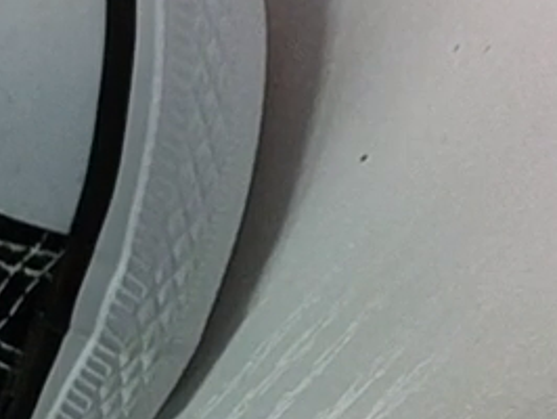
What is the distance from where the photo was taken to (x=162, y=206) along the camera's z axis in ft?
0.309

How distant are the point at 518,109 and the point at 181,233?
5.1 centimetres

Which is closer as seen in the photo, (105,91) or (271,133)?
(105,91)

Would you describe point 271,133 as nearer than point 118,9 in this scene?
No

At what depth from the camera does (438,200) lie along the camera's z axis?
0.339 ft

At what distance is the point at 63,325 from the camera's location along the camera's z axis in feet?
0.303

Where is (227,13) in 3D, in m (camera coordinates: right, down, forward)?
(-0.006, -0.027, 0.098)

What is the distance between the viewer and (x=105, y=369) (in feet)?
0.319

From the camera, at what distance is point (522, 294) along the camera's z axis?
0.094m

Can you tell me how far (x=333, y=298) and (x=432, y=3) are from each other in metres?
0.048

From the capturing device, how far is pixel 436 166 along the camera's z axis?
0.343ft

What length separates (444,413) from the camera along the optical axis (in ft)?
0.314

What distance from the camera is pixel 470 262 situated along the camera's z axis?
0.099 metres

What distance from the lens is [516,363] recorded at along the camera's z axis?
0.305ft

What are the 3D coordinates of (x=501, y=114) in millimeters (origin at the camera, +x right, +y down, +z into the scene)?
(32, -14, 101)

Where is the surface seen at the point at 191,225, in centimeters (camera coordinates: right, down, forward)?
(-1.2, 0.2, 9.8)

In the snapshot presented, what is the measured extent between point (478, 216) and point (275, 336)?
0.036 meters

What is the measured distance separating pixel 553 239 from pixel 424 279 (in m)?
0.019
